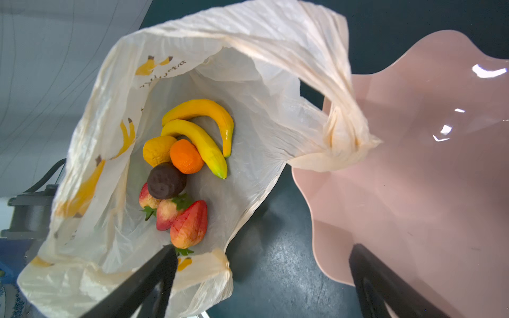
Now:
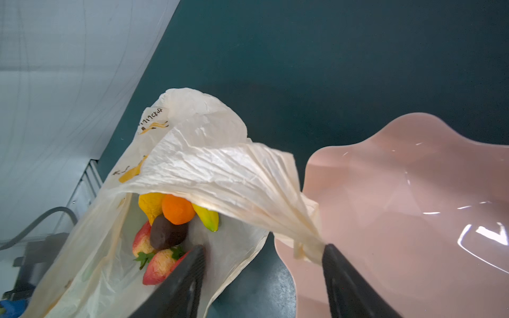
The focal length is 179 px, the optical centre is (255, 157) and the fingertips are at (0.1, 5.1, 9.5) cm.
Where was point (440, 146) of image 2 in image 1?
[460, 70]
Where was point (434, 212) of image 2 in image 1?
[444, 139]
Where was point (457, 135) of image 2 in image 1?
[480, 53]
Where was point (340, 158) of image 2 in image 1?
[360, 87]
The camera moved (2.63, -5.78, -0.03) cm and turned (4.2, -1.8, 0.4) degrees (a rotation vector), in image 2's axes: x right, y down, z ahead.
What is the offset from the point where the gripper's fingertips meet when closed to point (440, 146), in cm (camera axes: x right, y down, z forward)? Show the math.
Match in image 1: (460, 70)
Lens distortion: small, but non-square pixels can throw off triangulation
Depth by eye ≈ 17.4 cm
Right of the camera = (x - centre x) · depth / focal length = (440 - 255) · 17.4 / 179 = 18.0 cm
Down from the camera = (y - centre y) · depth / focal length = (146 - 157) · 17.4 / 179 = -1.1 cm
Offset = (right, down, depth) - fingertips = (18.0, -1.1, 17.4) - (0.1, 5.1, 9.5) = (17.9, -6.2, 7.9) cm
Between the fingers? no
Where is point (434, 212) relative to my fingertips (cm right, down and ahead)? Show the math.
Match in image 1: (444, 139)
Lens distortion: small, but non-square pixels can throw off triangulation
Depth by eye ≈ 18.5 cm
Right of the camera ≈ 18.7 cm
Down from the camera ≈ 5.4 cm
Offset = (right, down, depth) - fingertips = (18.7, 5.4, 18.5) - (0.1, 5.1, 9.5) = (18.6, 0.3, 9.0) cm
Between the fingers? no
